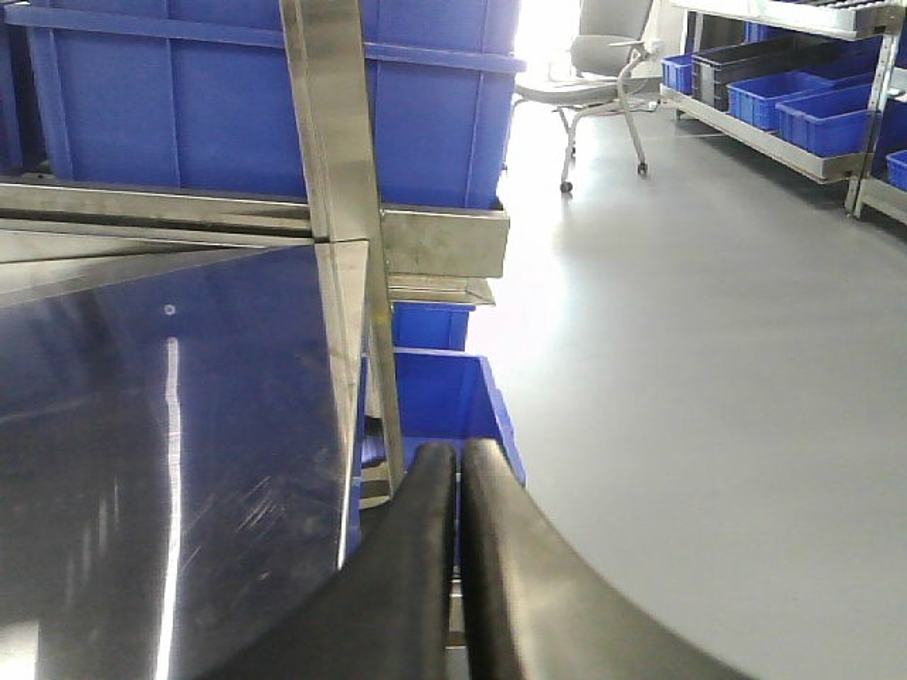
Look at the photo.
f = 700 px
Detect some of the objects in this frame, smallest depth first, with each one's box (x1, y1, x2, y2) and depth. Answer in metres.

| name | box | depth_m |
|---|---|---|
| blue plastic bin | [7, 4, 523, 208] | 0.684 |
| metal shelf rack | [0, 0, 509, 489] | 0.743 |
| blue plastic bin | [363, 350, 526, 483] | 1.317 |
| blue plastic bin | [886, 150, 907, 190] | 2.613 |
| blue plastic bin | [777, 85, 870, 157] | 2.836 |
| blue plastic bin | [728, 71, 832, 130] | 3.356 |
| gray office chair | [512, 0, 652, 193] | 3.456 |

